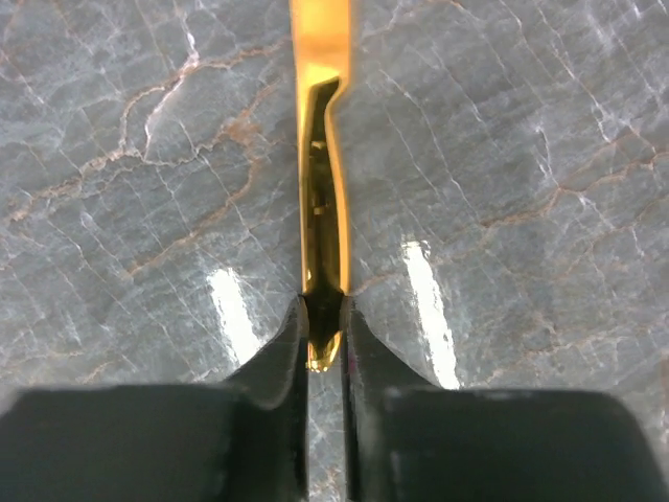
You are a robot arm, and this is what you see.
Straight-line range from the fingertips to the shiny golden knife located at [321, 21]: 10 centimeters.
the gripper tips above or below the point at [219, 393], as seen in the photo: Above.
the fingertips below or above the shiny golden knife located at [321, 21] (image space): Below.
